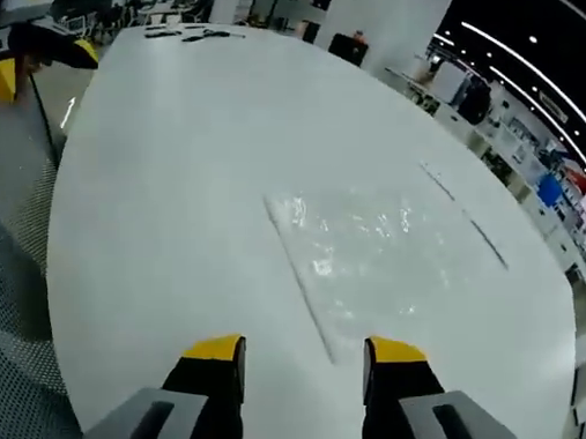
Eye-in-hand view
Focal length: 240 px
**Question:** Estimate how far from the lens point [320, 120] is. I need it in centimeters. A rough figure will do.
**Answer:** 41

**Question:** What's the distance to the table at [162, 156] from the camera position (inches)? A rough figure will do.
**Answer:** 9

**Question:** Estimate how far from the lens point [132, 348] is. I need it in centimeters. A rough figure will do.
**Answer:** 12

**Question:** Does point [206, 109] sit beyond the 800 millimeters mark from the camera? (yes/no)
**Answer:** No

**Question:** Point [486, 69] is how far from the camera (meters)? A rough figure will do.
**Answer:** 3.36

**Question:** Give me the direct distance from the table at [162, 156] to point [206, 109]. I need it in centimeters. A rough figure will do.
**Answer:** 14

